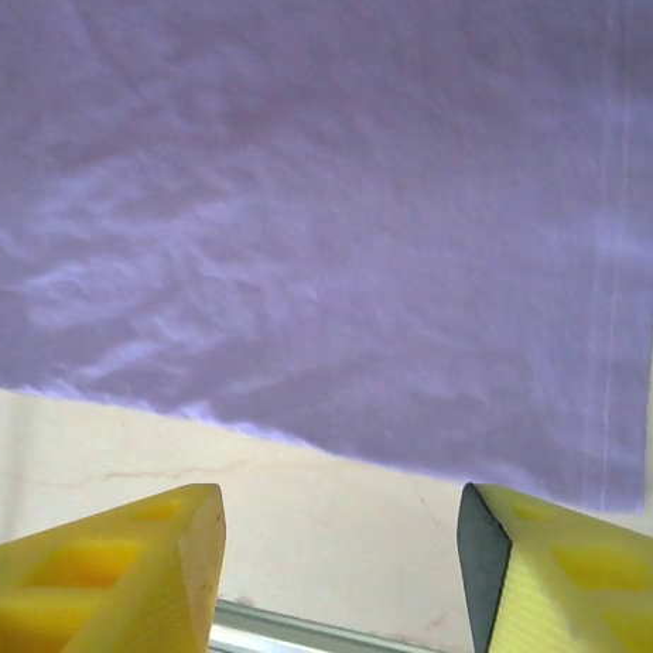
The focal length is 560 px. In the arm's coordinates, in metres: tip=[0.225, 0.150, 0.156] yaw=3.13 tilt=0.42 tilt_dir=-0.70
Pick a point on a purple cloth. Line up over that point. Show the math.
Purple cloth: at (346, 214)
Going straight down, the gripper lands at: (457, 330)
Offset right in the image ≈ -0.048 m
Offset up in the image ≈ 0.045 m
Image right, in the arm's axes = (cos(yaw), sin(yaw)) = (cos(3.13), sin(3.13)) = (-1.000, 0.012)
Image up, in the arm's axes = (-sin(yaw), cos(yaw)) = (-0.012, -1.000)
Move = offset right * image right + offset up * image up = -0.048 * (-1.000, 0.012) + 0.045 * (-0.012, -1.000) = (0.047, -0.046) m
Goal = tip + move = (0.225, 0.150) + (0.047, -0.046) = (0.272, 0.104) m
Length of the move = sqrt(0.047^2 + (-0.046)^2) = 0.066 m
Lined up before moving (within 0.02 m)? 0.066 >= 0.02, so no
